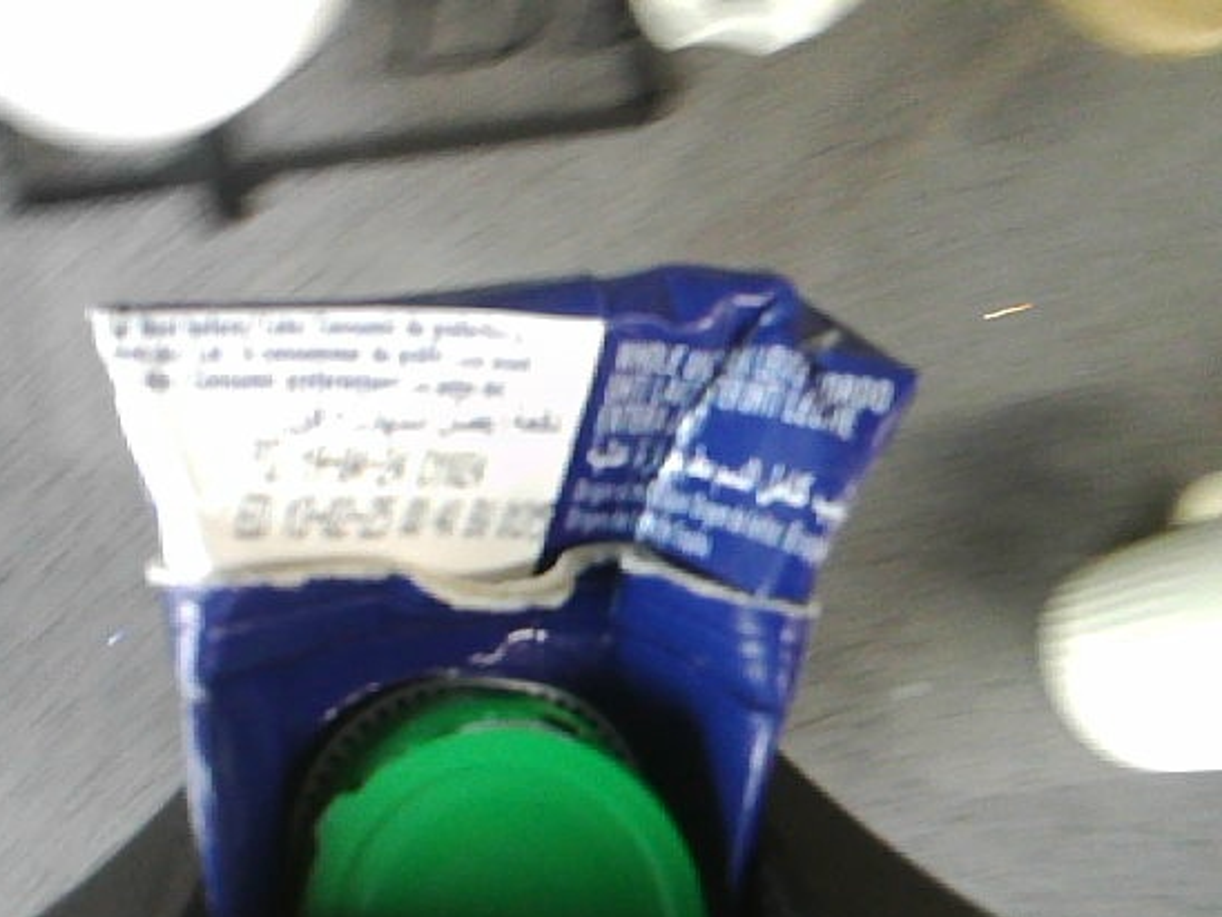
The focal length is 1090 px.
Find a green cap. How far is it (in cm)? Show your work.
Position in the image: (505, 915)
Endpoints: (308, 881), (696, 881)
Apparent size = 696 - 308 = 388 px
True size ≈ 2.7 cm
Distance from the camera = focal length × true size / apparent size = 1090 × 2.7 / 388 = 7.6 cm
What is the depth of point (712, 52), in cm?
44.4
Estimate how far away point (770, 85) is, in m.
0.45
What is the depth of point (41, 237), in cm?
35.3
